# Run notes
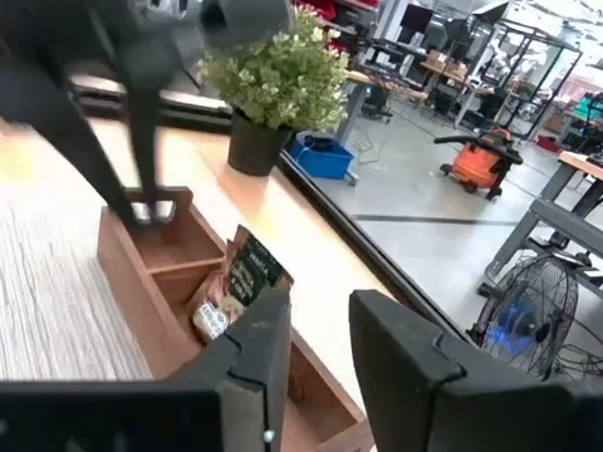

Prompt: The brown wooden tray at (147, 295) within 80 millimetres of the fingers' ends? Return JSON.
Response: {"estimate": false}

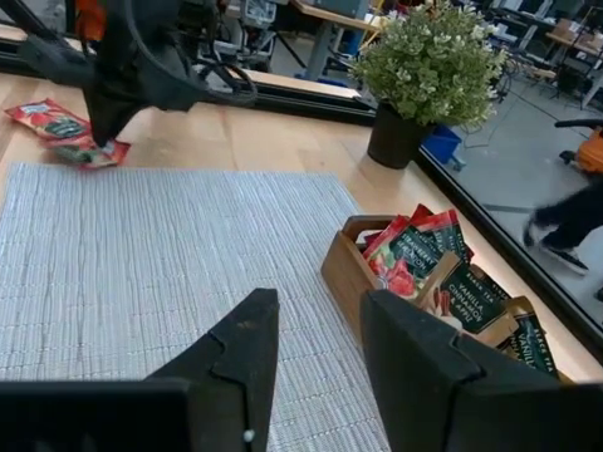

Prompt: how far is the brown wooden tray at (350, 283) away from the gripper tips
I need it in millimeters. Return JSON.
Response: {"estimate_mm": 230}

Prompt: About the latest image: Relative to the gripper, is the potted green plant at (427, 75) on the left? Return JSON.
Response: {"estimate": false}

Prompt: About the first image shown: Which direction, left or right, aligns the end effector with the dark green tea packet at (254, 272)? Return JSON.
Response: {"estimate": "left"}

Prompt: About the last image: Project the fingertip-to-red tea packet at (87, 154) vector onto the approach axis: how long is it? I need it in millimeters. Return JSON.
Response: {"estimate_mm": 323}

